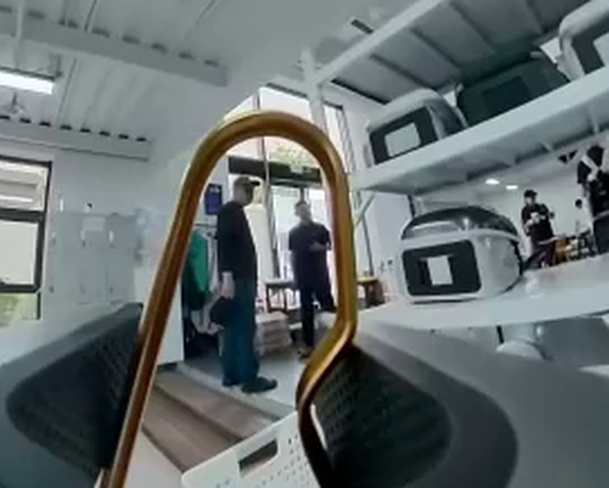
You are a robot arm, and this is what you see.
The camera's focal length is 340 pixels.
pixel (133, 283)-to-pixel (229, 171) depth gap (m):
1.08
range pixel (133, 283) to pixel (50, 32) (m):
2.42
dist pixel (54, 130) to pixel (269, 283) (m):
3.09
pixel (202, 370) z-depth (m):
3.15
